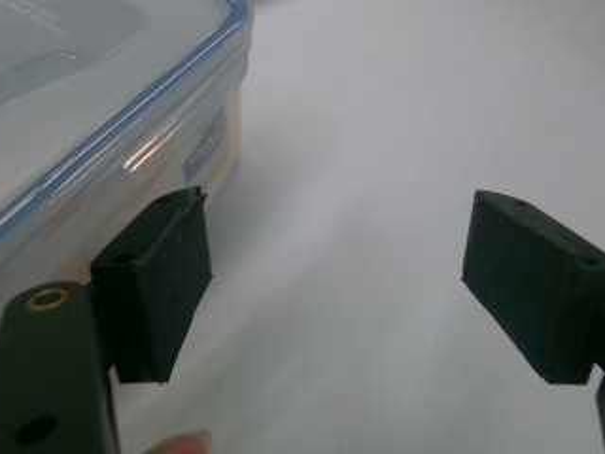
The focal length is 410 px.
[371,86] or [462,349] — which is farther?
[371,86]

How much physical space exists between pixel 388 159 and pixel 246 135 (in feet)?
0.215

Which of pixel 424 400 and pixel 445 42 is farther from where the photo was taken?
pixel 445 42

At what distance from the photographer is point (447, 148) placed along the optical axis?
194 mm

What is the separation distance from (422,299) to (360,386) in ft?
0.134

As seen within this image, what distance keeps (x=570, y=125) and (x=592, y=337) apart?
0.582ft

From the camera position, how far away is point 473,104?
0.690 feet

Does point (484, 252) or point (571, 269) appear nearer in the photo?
point (571, 269)

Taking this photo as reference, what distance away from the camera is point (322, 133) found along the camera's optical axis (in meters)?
0.191

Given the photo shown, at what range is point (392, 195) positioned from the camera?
0.177 m

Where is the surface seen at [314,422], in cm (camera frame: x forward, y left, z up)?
(13.0, -0.4, -6.2)

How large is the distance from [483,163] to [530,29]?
12.2 cm

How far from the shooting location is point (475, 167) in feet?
0.622

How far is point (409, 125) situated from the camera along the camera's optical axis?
19.8cm

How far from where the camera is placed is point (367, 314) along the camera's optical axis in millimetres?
150

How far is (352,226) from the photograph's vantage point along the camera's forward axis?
0.550ft

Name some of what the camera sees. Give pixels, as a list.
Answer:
- box [51, 142]

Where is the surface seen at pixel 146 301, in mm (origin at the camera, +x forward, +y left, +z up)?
(73, 28, -13)
